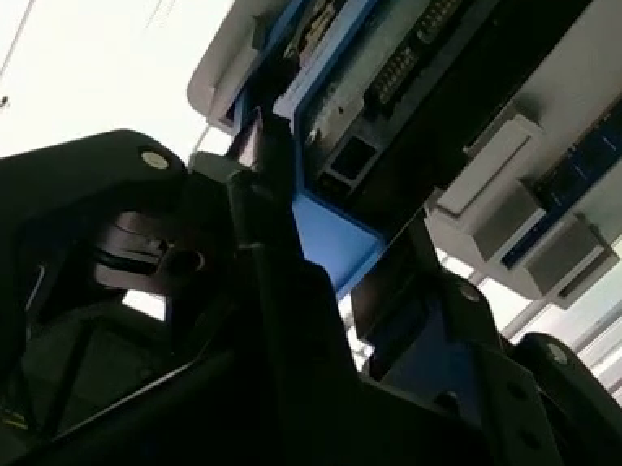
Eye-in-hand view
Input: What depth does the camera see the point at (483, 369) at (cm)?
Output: 9.7 centimeters
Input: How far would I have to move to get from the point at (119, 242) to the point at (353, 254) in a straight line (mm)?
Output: 45 millimeters
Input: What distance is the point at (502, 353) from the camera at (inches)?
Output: 4.3 inches
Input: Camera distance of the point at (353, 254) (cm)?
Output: 12.4 centimeters
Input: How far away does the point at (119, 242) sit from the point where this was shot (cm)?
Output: 10.1 centimeters
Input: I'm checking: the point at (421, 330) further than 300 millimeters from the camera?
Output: No
